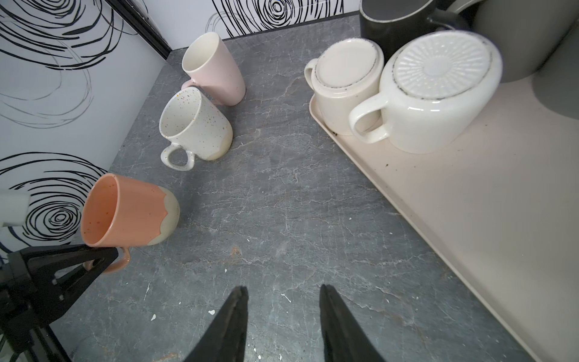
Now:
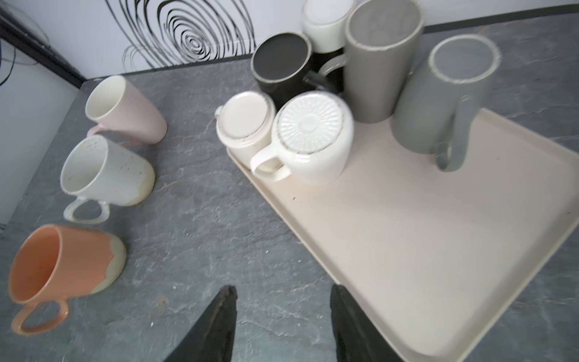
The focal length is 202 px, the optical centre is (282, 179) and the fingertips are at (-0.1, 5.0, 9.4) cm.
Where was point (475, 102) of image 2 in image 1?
out of view
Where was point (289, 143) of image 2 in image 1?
[409, 89]
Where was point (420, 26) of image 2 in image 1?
out of view
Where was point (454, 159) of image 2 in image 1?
out of view
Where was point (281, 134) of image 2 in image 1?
[398, 80]
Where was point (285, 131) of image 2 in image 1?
[403, 76]
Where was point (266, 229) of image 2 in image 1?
[350, 195]
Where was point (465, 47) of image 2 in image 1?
out of view
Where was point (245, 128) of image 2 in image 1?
[347, 77]
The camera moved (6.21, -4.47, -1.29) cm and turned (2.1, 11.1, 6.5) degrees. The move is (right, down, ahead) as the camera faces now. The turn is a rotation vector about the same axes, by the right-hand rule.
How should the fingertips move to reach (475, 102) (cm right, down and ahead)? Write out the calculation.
Match in image 1: out of view, so can't triangulate
Depth ≈ 18.3 cm
Right of the camera ≈ 17.5 cm
Down from the camera ≈ -6.6 cm
From the fingertips = (right, down, depth) - fingertips = (17.5, -6.6, 18.3) - (-0.1, 5.0, 9.4) = (17.6, -11.6, 8.9) cm
Is that point where the fingertips would close? no
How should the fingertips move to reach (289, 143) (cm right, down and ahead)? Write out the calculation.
Match in image 1: (409, 89)
Lens distortion: small
Corrected for the turn = (409, 89) rotated by (-2.1, -11.1, -6.5) degrees = (349, 95)
Parallax in x = 349 - 289 = 60 px
Pixels from centre = 349 - 282 = 67 px
Depth = (focal length * move right - pixels from centre * move ahead) / parallax = (202 * 6.21 - 67 * (-1.29)) / 60 = (1254.42 - (-86.43)) / 60 = 1340.85 / 60 = 22.3 cm
Right of the camera ≈ 0.7 cm
Down from the camera ≈ -3.7 cm
From the fingertips = (right, down, depth) - fingertips = (0.7, -3.7, 22.3) - (-0.1, 5.0, 9.4) = (0.8, -8.7, 12.9) cm
Is that point where the fingertips would close? no
